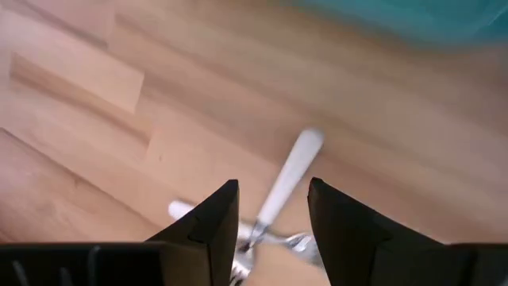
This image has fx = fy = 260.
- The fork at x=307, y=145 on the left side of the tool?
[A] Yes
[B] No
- B
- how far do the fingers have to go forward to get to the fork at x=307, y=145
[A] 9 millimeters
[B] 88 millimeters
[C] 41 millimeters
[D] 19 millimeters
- B
